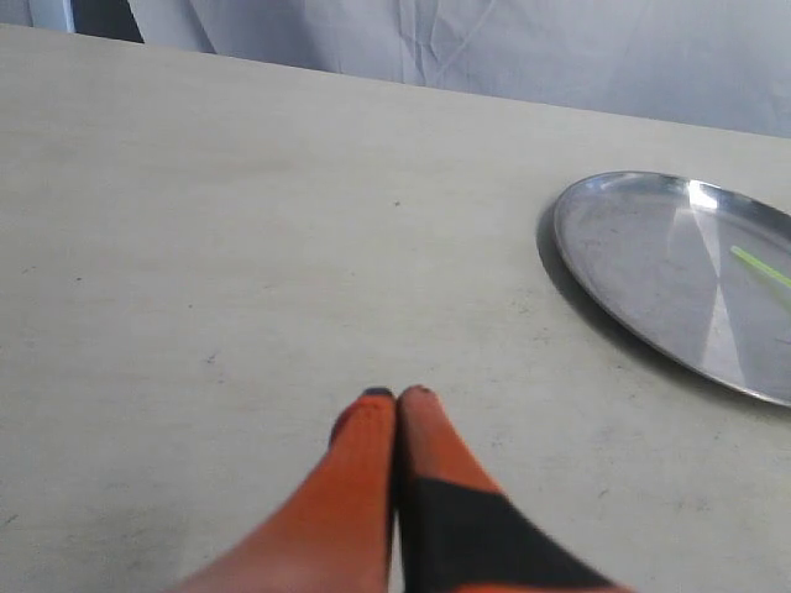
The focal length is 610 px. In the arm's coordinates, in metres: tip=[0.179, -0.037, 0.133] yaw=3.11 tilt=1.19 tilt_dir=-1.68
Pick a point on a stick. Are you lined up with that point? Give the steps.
Stick: at (759, 266)
Where the gripper would land, going straight down: below the image
Error right in the image ≈ 0.279 m
Error up in the image ≈ 0.246 m
Image right, in the arm's axes = (cos(yaw), sin(yaw)) = (cos(3.11), sin(3.11)) = (-1.000, 0.032)
Image up, in the arm's axes = (-sin(yaw), cos(yaw)) = (-0.032, -1.000)
Move = error right * image right + error up * image up = 0.279 * (-1.000, 0.032) + 0.246 * (-0.032, -1.000) = (-0.287, -0.237) m
Goal = tip + move = (0.179, -0.037) + (-0.287, -0.237) = (-0.108, -0.274) m
Distance to move = sqrt((-0.287)^2 + (-0.237)^2) = 0.372 m
Lined up (within 0.02 m)? 0.372 >= 0.02, so no
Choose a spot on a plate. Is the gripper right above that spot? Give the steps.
Plate: at (643, 266)
Where the gripper would land, going straight down: below the image
Error right in the image ≈ 0.188 m
Error up in the image ≈ 0.227 m
Image right, in the arm's axes = (cos(yaw), sin(yaw)) = (cos(3.11), sin(3.11)) = (-1.000, 0.032)
Image up, in the arm's axes = (-sin(yaw), cos(yaw)) = (-0.032, -1.000)
Move = error right * image right + error up * image up = 0.188 * (-1.000, 0.032) + 0.227 * (-0.032, -1.000) = (-0.195, -0.221) m
Goal = tip + move = (0.179, -0.037) + (-0.195, -0.221) = (-0.016, -0.258) m
Distance to move = sqrt((-0.195)^2 + (-0.221)^2) = 0.295 m
Lined up (within 0.02 m)? 0.295 >= 0.02, so no
